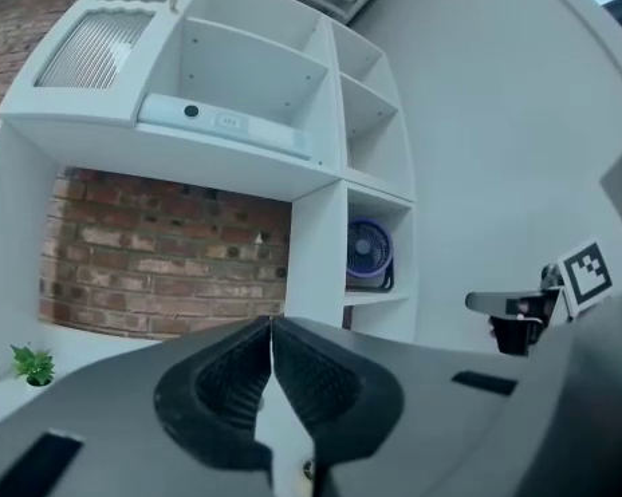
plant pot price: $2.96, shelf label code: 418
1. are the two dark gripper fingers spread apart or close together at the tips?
the tips are close together.
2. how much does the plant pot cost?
the plant pot costs $2.96.
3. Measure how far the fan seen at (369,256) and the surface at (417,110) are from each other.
~731 millimetres.
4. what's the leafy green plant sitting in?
a small white pot
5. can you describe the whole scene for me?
a gripper with two dark fingers is pointing towards a white shelving unit, with a brick wall visible behind it. there's a small round fan in one of the cubbies, a long pale box on a shelf and a little green plant on the left. on the right is a plain pale wall and a dark device with a black and white square marker.
